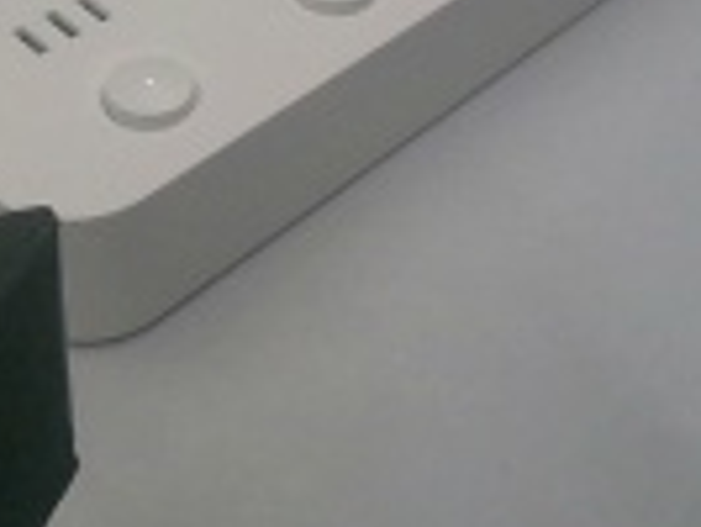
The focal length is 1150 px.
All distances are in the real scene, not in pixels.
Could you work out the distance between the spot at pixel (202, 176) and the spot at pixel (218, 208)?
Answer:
0.9 centimeters
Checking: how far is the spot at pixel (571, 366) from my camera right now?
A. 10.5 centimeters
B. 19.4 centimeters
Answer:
B
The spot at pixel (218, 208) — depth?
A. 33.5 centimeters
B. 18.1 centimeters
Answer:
B
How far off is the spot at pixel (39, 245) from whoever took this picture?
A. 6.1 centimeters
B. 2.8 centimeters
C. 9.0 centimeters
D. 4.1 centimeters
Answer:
C
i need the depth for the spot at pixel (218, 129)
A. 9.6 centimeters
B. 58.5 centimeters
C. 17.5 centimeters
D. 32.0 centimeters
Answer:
C
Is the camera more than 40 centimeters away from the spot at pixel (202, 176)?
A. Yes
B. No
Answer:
B
